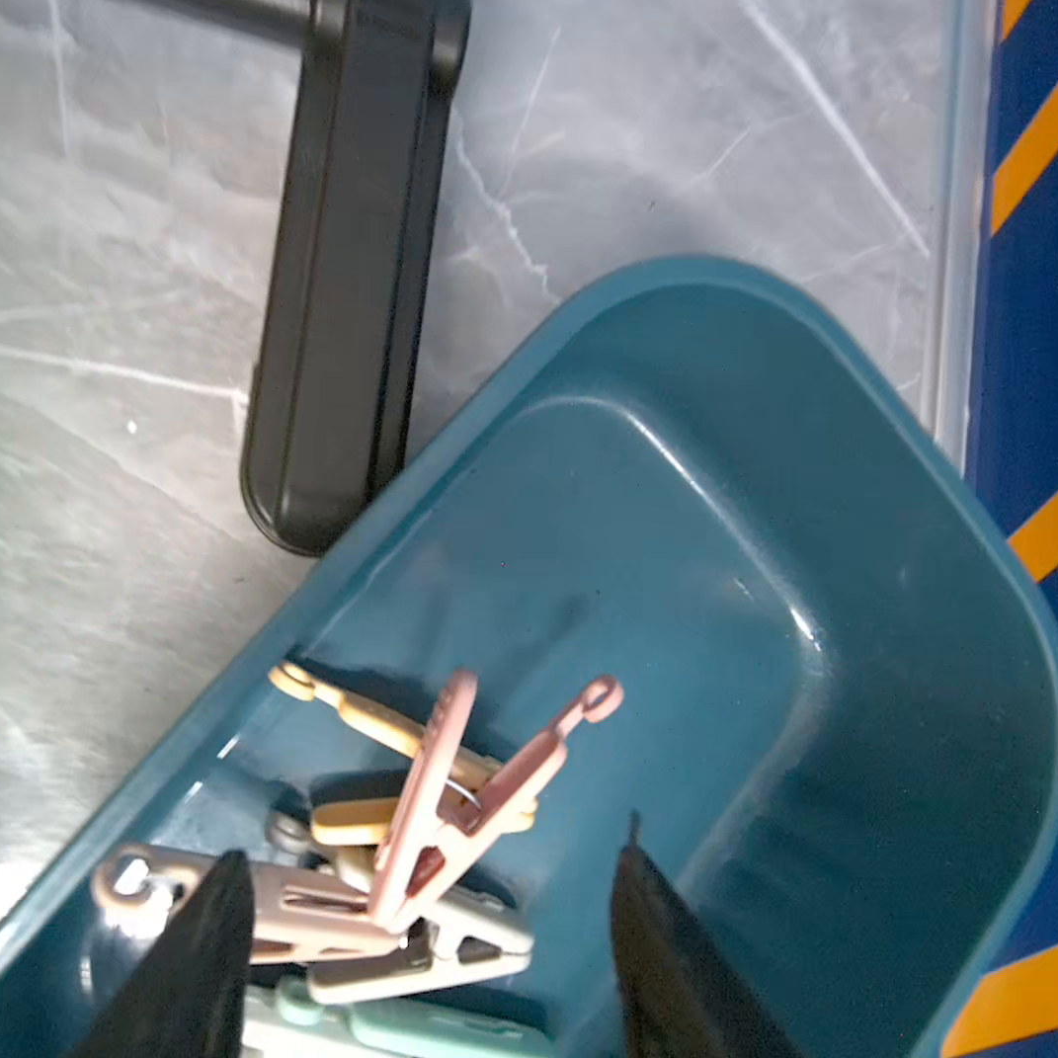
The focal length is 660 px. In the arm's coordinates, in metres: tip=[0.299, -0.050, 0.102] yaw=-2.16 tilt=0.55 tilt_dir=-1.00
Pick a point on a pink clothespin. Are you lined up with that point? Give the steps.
Pink clothespin: at (444, 831)
Going straight down, the gripper lands at: (368, 730)
Gap right in the picture ≈ 0.016 m
Gap up in the picture ≈ -0.019 m
Picture right, in the arm's axes = (cos(yaw), sin(yaw)) = (cos(-2.16), sin(-2.16)) = (-0.556, -0.831)
Picture up, in the arm's axes = (-sin(yaw), cos(yaw)) = (0.831, -0.556)
Move = gap right * picture right + gap up * picture up = 0.016 * (-0.556, -0.831) + (-0.019) * (0.831, -0.556) = (-0.025, -0.003) m
New position = tip + move = (0.299, -0.050) + (-0.025, -0.003) = (0.274, -0.053) m
Length of the move = sqrt((-0.025)^2 + (-0.003)^2) = 0.025 m
Lined up (within 0.02 m)? 0.025 >= 0.02, so no
